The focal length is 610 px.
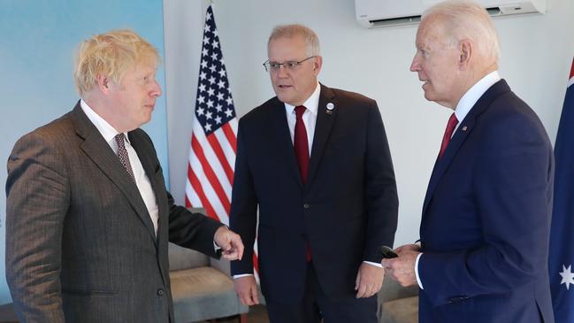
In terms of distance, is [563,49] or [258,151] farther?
[563,49]

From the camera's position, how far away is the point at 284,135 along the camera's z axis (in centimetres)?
249

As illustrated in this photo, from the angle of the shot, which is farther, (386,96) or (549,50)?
(386,96)

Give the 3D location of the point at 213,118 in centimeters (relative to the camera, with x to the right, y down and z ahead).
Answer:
(-57, -34, 472)

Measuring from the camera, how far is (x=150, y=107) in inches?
76.1

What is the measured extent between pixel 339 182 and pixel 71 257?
1.09 m

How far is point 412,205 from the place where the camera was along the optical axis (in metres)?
4.25

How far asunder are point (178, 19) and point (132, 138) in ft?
10.1

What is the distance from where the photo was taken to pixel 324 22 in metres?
4.48

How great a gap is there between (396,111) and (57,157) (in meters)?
2.90

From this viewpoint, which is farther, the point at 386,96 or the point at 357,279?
the point at 386,96

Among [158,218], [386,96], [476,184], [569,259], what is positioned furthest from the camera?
[386,96]

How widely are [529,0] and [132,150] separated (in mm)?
2474

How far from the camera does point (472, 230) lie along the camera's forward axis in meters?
1.67

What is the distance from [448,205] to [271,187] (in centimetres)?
96

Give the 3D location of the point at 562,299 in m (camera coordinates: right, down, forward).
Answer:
(1.44, 0.72, 3.19)

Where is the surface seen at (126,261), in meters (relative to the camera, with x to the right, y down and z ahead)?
(-0.47, 0.30, 1.81)

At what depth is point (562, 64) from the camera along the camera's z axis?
352 centimetres

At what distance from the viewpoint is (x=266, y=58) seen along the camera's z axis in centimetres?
480

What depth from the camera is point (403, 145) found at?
13.9 ft

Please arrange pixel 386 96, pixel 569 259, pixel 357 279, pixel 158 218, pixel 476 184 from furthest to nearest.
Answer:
pixel 386 96
pixel 569 259
pixel 357 279
pixel 158 218
pixel 476 184

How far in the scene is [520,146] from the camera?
1.53m

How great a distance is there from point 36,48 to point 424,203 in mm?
3400
